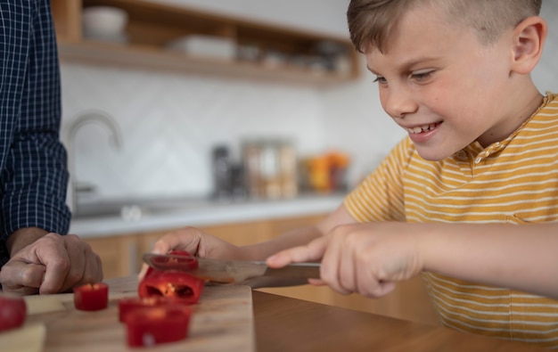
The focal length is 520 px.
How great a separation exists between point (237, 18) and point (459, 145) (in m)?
1.97

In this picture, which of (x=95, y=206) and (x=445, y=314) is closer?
(x=445, y=314)

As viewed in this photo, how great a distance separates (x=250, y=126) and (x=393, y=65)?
7.68 feet

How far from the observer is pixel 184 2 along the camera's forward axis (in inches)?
90.0

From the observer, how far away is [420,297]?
7.43ft

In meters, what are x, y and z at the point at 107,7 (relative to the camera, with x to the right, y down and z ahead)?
(-0.75, -0.74, 2.29)

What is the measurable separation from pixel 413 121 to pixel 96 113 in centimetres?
194

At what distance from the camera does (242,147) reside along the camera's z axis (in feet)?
9.68

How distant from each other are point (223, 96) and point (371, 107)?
33.9 inches

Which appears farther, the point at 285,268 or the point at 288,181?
the point at 288,181

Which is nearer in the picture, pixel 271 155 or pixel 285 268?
pixel 285 268

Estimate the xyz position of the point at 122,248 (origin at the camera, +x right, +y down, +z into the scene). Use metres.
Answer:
(-0.58, 0.27, 1.92)

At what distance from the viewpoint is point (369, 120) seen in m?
3.05

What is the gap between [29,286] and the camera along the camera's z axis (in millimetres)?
730

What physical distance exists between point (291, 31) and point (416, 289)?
1.47m

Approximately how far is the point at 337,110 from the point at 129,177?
1.37 m

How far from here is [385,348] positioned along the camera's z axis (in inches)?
21.0

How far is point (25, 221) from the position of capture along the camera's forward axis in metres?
0.90

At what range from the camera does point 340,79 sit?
306 centimetres

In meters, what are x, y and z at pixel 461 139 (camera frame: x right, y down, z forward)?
(0.26, -0.05, 0.73)

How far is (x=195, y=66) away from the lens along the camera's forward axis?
2582 mm

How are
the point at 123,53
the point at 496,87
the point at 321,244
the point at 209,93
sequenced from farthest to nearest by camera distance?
1. the point at 209,93
2. the point at 123,53
3. the point at 496,87
4. the point at 321,244

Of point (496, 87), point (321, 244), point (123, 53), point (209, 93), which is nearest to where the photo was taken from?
point (321, 244)
